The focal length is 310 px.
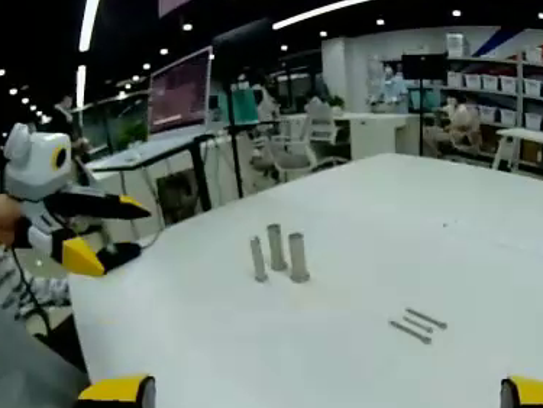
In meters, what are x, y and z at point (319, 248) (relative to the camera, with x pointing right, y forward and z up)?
(0.076, 0.483, -0.070)

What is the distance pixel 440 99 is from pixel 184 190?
446.5 centimetres

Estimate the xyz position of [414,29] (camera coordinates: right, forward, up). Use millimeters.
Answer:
(2512, 4702, 3437)

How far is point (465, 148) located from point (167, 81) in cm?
429.1

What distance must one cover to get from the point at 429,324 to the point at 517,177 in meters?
0.835

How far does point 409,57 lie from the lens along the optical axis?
11.109ft

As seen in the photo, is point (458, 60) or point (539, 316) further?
point (458, 60)

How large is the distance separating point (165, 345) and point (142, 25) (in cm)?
509.0

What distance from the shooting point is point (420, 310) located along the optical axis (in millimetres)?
299

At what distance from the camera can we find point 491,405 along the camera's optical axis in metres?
0.161

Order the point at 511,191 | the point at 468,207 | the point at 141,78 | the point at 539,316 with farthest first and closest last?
the point at 141,78
the point at 511,191
the point at 468,207
the point at 539,316

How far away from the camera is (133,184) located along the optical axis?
78.42 inches

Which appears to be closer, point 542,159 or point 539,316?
point 539,316

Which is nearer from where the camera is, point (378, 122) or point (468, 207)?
point (468, 207)

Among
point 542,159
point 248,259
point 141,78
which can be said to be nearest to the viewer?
point 248,259

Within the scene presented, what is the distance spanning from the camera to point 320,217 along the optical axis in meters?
0.604

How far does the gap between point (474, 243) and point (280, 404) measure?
397 mm

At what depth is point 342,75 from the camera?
584.1 cm

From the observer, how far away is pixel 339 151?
157.88 inches

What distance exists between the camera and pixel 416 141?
3.788m

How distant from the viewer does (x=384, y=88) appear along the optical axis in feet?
16.576

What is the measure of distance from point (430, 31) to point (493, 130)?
7.214ft

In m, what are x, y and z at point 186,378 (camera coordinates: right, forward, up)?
(-0.090, 0.258, -0.165)
